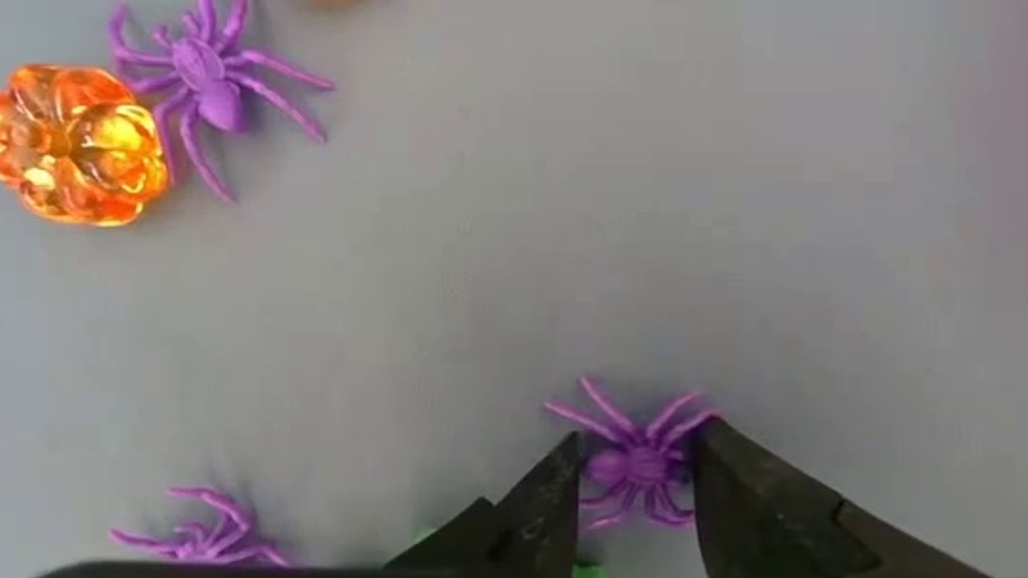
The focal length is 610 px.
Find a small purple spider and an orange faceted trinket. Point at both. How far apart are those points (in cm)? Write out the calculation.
Small purple spider: pixel (639, 465), depth ≈ 10.7 cm
Orange faceted trinket: pixel (76, 144), depth ≈ 8.9 cm
Gap in the image plane ≈ 9.8 cm
Depth gap = 10.7 - 8.9 = 1.8 cm
Total distance = √(gap in the image plane² + depth gap²) = √(9.8² + 1.8²) = 10.0 cm
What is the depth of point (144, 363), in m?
0.104
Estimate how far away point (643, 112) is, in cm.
9.5
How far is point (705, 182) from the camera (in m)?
0.097
